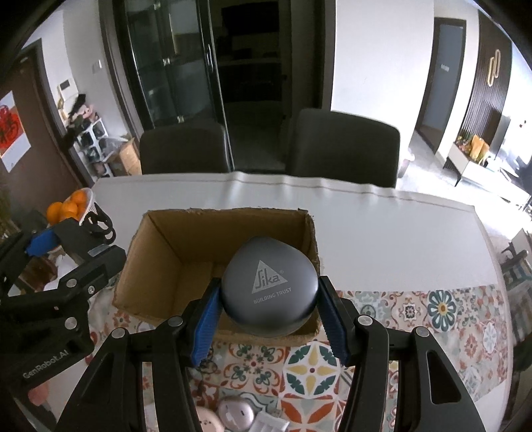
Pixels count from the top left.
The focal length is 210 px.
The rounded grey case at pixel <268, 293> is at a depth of 9.8 cm.
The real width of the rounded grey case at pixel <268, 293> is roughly 5.2 cm.
